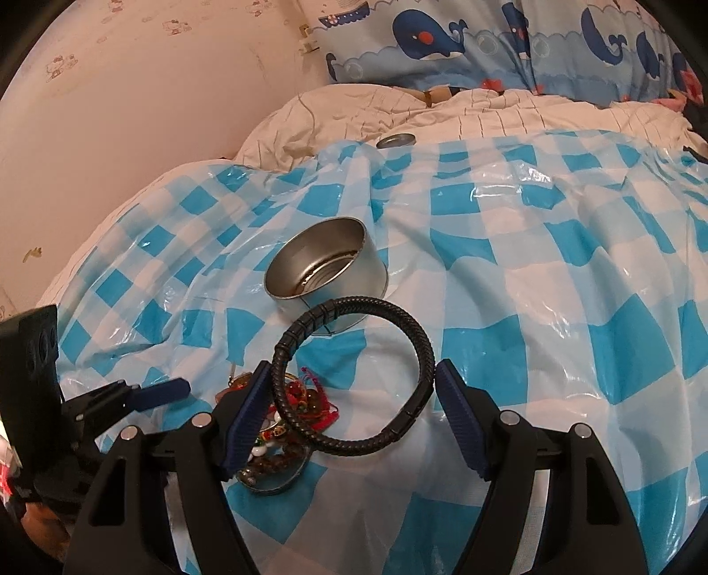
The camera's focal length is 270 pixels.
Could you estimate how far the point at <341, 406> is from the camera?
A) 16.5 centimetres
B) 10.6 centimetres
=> A
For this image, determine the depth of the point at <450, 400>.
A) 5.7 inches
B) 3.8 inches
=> B
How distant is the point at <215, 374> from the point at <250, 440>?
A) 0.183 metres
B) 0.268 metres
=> A
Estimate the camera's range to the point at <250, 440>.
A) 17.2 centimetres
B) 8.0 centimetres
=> B
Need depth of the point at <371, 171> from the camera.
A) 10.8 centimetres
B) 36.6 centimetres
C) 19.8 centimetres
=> B
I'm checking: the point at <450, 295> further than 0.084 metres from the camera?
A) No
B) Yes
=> B
